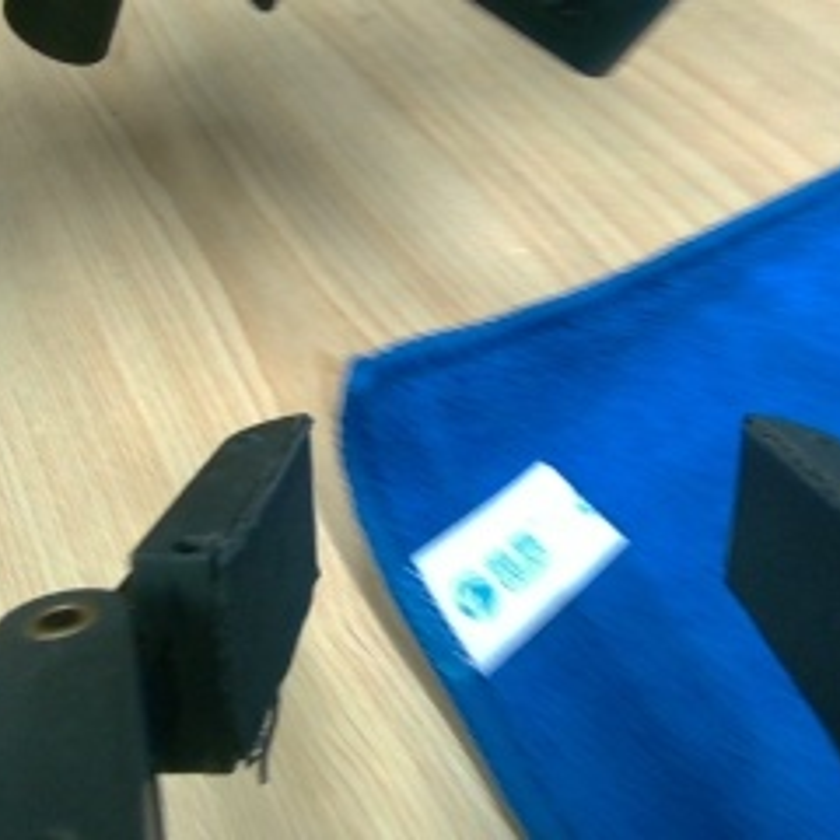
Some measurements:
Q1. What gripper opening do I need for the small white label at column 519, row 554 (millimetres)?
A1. ~23 mm

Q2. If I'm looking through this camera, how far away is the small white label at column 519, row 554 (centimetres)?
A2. ~13.8 cm

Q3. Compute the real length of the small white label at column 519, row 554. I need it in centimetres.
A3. ~3.4 cm

